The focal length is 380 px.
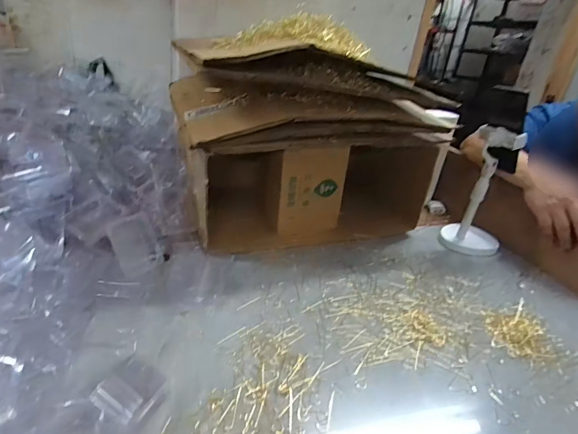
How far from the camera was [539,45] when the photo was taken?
1.787 m

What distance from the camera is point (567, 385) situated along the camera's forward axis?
1.939ft

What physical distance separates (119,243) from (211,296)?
0.171 m

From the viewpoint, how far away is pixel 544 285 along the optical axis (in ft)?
2.734

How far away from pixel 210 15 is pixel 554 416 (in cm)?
94.2

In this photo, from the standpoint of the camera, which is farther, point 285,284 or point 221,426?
point 285,284

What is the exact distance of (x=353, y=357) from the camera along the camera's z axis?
562 millimetres

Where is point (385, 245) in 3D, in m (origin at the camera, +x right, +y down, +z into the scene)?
(0.216, 0.065, 0.898)

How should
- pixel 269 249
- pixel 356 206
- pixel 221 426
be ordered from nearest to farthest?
pixel 221 426 < pixel 269 249 < pixel 356 206

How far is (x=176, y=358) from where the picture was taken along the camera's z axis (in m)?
0.508

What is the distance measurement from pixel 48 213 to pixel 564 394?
79.0cm

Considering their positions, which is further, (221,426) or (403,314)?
(403,314)

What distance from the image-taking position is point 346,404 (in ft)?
1.605

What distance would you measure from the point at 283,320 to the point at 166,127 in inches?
22.73

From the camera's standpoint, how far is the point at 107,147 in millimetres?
744

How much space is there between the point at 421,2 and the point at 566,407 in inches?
42.71

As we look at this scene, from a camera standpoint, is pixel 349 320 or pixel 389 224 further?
pixel 389 224

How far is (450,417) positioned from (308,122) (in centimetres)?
48.1

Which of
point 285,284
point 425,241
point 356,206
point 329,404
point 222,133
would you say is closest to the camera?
point 329,404

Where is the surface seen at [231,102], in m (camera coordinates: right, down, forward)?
(-0.107, -0.213, 0.707)

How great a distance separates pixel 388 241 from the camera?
0.929 m

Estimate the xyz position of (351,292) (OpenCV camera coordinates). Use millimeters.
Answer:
(110, 135, 701)

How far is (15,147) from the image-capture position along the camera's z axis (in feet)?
1.723
